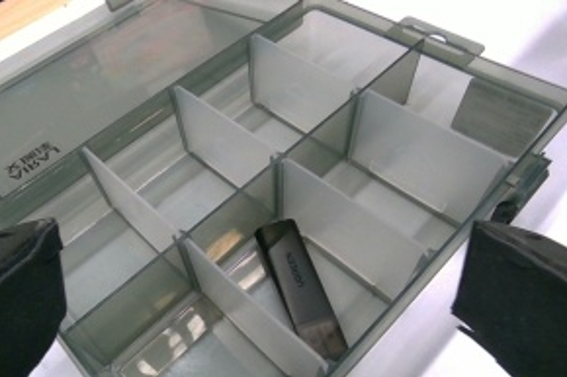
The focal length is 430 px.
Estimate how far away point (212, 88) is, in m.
0.205
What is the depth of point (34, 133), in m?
0.241
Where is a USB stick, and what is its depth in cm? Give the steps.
Pixel: (300, 288)
Opposite edges: (283, 300), (320, 284)
Span in pixels = √((320 − 283)² + (300 − 284)²) = 40 px
Physical span ≈ 1.6 cm
Depth = focal length × physical span / span in pixels = 430 × 1.6 / 40 = 17.2 cm
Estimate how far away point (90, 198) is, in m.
0.209
